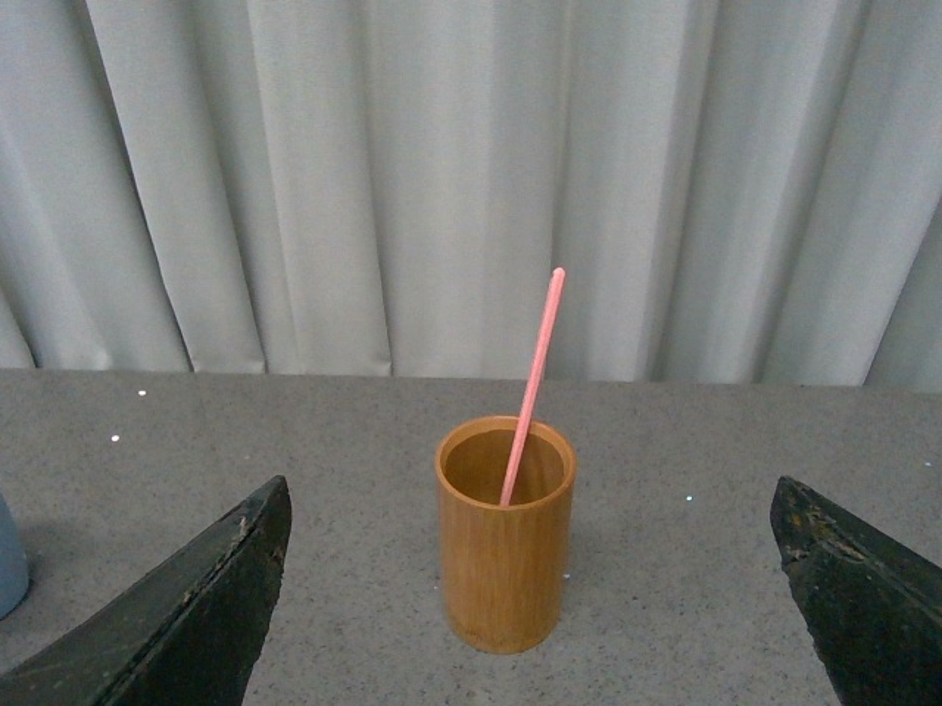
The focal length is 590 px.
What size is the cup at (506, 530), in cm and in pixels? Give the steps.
Actual size ≈ 14.8 cm
Opposite edges: (506, 416), (506, 652)
Size in pixels = 652 - 416 = 236 px
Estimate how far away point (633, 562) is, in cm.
43.2
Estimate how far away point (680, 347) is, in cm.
67.9
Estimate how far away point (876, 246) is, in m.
0.574
